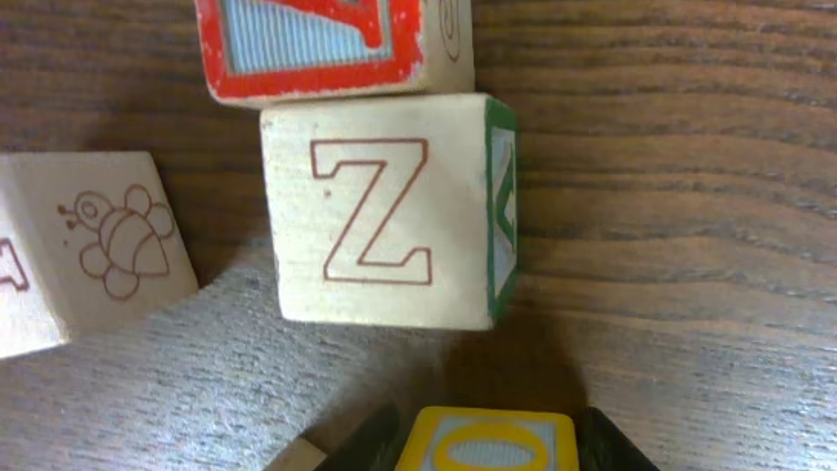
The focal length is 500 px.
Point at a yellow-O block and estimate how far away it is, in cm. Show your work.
Location: (488, 464)
Opposite edges: (397, 466), (577, 466)
Apparent span = 577 - 397 = 180 px
Physical span ≈ 2.7 cm
Distance = focal length * physical span / apparent span = 500 * 2.7 / 180 = 7.5 cm
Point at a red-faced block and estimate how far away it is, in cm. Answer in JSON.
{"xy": [311, 36], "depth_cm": 6.0}
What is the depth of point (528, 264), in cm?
9.3
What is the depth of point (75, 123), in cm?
10.5
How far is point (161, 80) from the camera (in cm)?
9.9
